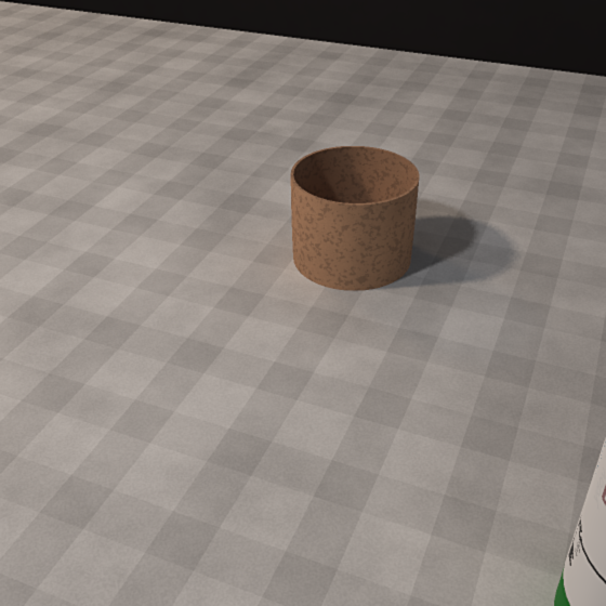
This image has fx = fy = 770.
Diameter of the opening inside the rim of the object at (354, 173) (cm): 6
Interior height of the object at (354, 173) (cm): 4
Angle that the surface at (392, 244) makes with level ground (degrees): 89
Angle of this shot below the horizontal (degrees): 37
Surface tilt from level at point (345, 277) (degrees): 89
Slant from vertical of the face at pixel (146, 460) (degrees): 90
